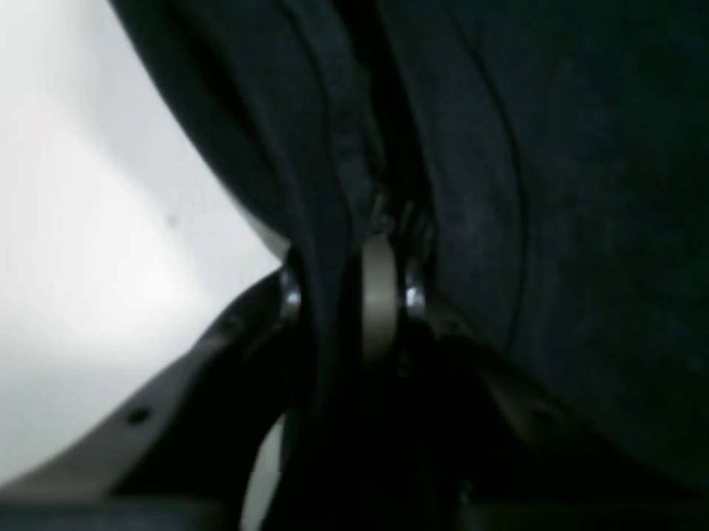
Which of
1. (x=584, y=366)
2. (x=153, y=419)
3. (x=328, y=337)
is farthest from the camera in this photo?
(x=584, y=366)

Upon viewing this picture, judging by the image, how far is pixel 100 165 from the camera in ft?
0.370

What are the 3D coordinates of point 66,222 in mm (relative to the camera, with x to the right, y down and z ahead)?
(-85, -13, 116)

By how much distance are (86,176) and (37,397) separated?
73mm

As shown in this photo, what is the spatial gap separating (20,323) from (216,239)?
0.069 meters

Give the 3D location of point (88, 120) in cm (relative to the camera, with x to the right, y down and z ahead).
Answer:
(-7.5, -4.1, 11.1)

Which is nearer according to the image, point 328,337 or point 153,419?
point 153,419

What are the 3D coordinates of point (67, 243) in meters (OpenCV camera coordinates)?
(-0.086, -0.007, 0.117)

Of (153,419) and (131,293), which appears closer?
(153,419)

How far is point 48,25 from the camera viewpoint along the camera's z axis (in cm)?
10.8

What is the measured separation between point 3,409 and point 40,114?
9.4 centimetres

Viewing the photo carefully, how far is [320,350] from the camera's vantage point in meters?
0.095

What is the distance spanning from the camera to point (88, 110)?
0.362 feet

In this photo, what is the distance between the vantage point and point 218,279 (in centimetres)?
11.8

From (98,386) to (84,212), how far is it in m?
0.054

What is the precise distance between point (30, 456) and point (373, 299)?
0.128 metres

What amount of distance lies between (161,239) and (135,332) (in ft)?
0.098

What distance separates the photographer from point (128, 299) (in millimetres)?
119

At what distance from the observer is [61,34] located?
108mm

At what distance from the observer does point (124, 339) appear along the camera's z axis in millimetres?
120

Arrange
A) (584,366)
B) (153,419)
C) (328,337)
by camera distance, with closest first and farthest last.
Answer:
(153,419)
(328,337)
(584,366)

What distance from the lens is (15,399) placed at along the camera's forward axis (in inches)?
4.89
